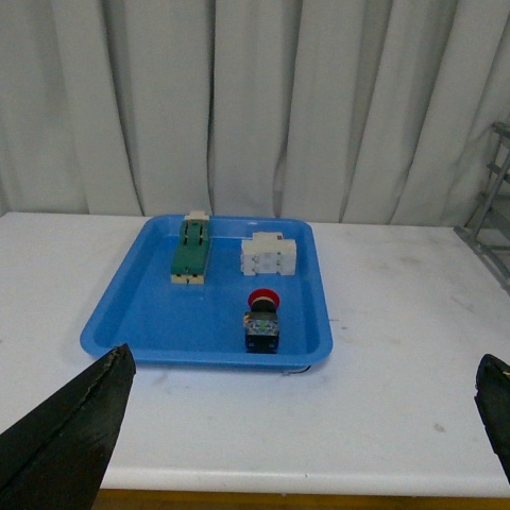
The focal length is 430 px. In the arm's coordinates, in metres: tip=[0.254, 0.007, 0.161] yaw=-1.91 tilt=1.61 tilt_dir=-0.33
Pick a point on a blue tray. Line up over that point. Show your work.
Blue tray: pixel (133, 319)
Going straight down, the gripper lands: below the picture
Error right in the picture ≈ -0.153 m
Error up in the picture ≈ 0.336 m
Picture right, in the arm's axes = (cos(yaw), sin(yaw)) = (cos(-1.91), sin(-1.91)) = (-0.333, -0.943)
Picture up, in the arm's axes = (-sin(yaw), cos(yaw)) = (0.943, -0.333)
Move = error right × picture right + error up × picture up = -0.153 × (-0.333, -0.943) + 0.336 × (0.943, -0.333) = (0.368, 0.032) m
Goal = tip + move = (0.254, 0.007) + (0.368, 0.032) = (0.622, 0.039) m
Length of the move = √(0.368² + 0.032²) = 0.369 m
Already lined up (within 0.02 m)? 0.369 ≥ 0.02, so no
